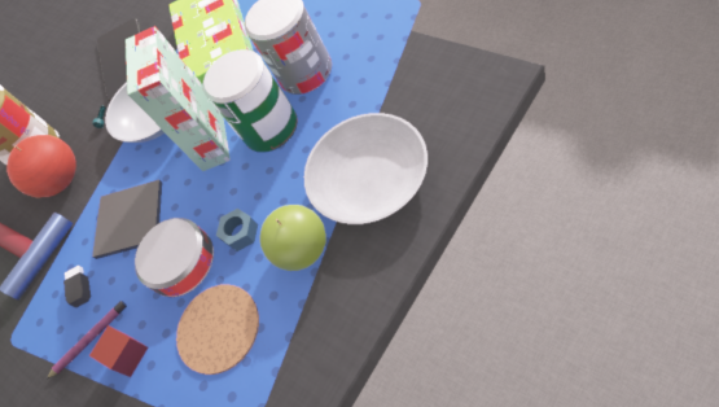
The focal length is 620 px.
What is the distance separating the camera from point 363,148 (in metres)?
0.700

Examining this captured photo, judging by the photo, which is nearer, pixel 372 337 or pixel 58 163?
pixel 372 337

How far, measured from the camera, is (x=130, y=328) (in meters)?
0.686

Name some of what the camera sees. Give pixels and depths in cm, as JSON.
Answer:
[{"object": "can", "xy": [250, 100], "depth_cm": 66.3}, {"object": "block", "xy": [118, 351], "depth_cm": 63.5}, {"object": "coaster", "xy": [218, 329], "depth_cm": 64.8}]

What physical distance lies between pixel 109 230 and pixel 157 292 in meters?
0.132

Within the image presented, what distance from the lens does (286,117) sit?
0.721 m

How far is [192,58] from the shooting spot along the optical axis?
0.815 m

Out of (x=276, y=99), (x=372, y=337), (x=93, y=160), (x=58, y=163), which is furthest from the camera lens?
(x=93, y=160)

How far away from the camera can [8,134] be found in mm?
788

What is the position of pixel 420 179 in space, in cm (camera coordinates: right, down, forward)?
(6.1, -2.5, 63.1)

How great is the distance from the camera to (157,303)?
2.265 feet

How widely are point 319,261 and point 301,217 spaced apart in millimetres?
62

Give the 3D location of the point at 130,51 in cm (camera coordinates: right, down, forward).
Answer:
(-25.3, -16.7, 66.2)

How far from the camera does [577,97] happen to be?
5.027 feet

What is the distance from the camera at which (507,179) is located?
1.485 metres

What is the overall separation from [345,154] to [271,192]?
3.83 inches

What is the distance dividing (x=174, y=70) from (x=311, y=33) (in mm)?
164
